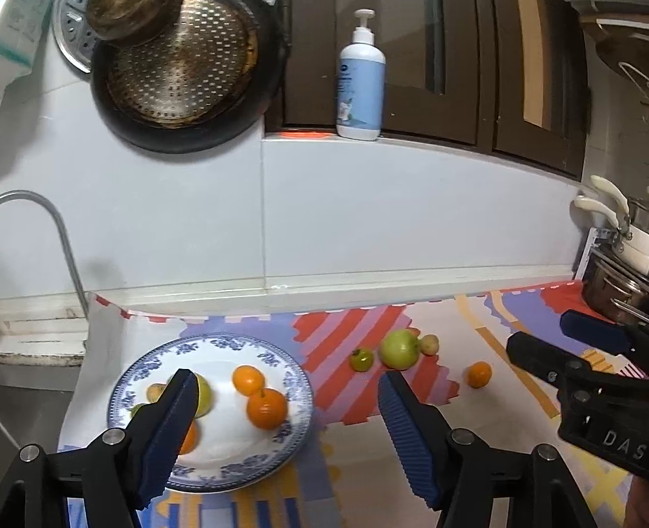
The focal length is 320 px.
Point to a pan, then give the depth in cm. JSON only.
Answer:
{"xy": [184, 72], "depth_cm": 25.6}

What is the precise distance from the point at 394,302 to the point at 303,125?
0.974 feet

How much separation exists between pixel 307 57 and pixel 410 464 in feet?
1.52

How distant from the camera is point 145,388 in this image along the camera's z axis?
28.9cm

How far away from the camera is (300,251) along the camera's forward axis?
1.400ft

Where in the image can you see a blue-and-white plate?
(292,391)

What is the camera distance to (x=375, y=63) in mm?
341

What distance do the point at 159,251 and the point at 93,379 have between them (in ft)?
0.61

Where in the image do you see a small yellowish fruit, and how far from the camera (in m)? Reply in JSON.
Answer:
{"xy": [429, 345], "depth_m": 0.384}

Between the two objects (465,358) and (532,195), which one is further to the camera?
(532,195)

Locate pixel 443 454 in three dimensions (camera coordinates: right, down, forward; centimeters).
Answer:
(3.3, 4.8, 6.8)

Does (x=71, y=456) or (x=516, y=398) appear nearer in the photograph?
(x=71, y=456)

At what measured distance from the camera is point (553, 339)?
0.43 meters

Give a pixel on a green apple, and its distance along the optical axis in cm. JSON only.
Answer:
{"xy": [400, 348], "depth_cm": 34.7}

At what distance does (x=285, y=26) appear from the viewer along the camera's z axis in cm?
33.7

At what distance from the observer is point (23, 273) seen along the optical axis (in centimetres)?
31.9

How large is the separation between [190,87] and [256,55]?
0.07m

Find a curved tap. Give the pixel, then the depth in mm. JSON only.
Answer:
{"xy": [24, 195], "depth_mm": 191}

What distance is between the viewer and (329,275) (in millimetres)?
453

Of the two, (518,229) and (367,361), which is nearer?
(367,361)

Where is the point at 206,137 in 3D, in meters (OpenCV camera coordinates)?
(-0.127, -0.143, 0.315)

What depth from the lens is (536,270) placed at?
1.844 ft

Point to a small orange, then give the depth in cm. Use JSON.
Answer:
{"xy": [480, 374], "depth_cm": 32.9}
